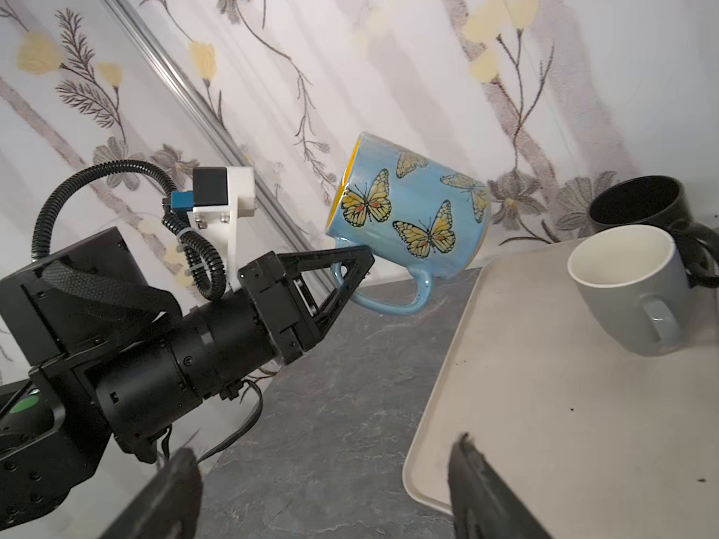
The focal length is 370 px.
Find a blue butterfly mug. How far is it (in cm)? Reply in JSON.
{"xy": [412, 209], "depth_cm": 28.1}
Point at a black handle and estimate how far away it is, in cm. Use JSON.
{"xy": [692, 234], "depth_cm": 34.6}
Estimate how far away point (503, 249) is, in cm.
65.7
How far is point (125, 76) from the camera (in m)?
0.772
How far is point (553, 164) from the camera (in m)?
0.533
